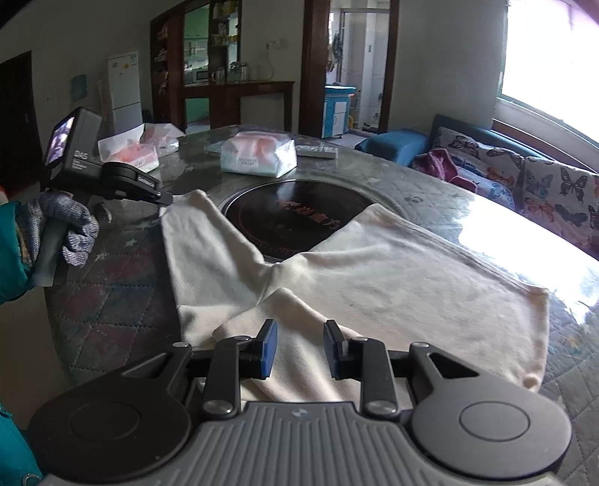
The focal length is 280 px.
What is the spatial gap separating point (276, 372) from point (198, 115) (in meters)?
4.485

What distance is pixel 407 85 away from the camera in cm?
163.5

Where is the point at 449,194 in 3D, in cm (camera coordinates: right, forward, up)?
(29.6, 48.4, 13.0)

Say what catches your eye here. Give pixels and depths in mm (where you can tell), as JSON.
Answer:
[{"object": "quilted grey counter", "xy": [112, 298], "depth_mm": 238}, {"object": "cream garment", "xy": [373, 276], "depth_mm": 277}, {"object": "dark round glass insert", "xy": [288, 220]}]

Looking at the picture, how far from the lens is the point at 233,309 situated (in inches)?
9.03

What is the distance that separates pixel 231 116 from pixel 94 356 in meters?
2.905

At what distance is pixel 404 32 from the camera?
55.18 inches

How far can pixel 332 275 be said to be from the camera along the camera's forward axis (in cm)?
27.7

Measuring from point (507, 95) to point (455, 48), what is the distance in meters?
0.882

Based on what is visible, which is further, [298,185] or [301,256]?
[298,185]

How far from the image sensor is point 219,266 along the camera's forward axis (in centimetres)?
28.4

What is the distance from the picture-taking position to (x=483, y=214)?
0.429 m

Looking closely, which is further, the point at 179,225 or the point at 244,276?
the point at 179,225

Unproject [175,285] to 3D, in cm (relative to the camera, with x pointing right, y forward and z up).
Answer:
(-12.0, 25.1, -2.4)

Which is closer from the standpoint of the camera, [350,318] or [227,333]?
[227,333]

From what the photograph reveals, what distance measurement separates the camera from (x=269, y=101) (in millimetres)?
2359

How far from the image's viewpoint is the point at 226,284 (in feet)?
0.858

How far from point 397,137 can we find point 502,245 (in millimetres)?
1242
